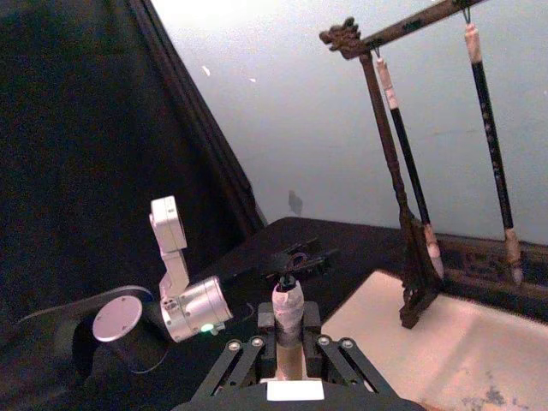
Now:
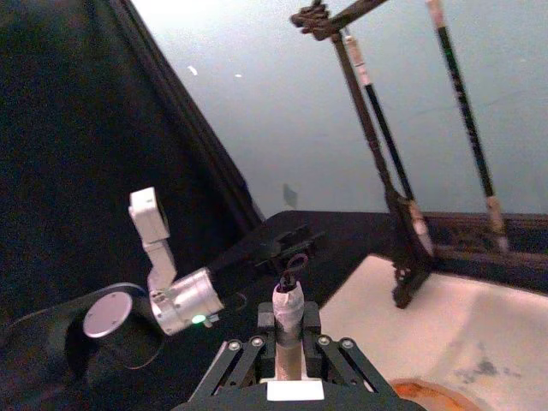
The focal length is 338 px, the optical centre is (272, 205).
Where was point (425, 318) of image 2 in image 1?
[432, 341]
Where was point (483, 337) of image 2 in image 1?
[491, 365]
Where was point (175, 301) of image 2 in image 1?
[185, 309]
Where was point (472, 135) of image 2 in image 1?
[496, 168]
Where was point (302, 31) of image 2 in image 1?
[330, 48]
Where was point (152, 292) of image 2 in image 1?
[164, 299]
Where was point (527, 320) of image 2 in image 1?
[535, 351]
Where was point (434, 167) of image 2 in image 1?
[445, 188]
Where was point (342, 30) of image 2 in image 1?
[373, 52]
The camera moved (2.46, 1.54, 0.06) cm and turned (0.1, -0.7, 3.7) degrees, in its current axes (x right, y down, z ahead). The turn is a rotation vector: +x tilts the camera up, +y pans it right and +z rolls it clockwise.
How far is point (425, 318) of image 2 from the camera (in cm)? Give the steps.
In image 1: (432, 341)
Lens distortion: small
With the camera's turn undone = (432, 341) rotated by (-0.1, 0.7, -3.7) degrees = (446, 332)
Disparity in x = 446 - 425 = 21 px
Pixels from centre = 446 - 272 = 174 px
Depth = (focal length × move right - pixels from centre × move ahead) / disparity = (338 × 2.46 - 174 × 0.06) / 21 = (831.48 - 10.44) / 21 = 821.04 / 21 = 39.1 cm
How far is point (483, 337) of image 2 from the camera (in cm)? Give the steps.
In image 1: (491, 365)
Lens distortion: small
With the camera's turn undone = (491, 365) rotated by (-0.1, 0.7, -3.7) degrees = (507, 352)
Disparity in x = 507 - 483 = 24 px
Pixels from centre = 507 - 272 = 235 px
Depth = (focal length × move right - pixels from centre × move ahead) / disparity = (338 × 2.46 - 235 × 0.06) / 24 = (831.48 - 14.1) / 24 = 817.38 / 24 = 34.1 cm
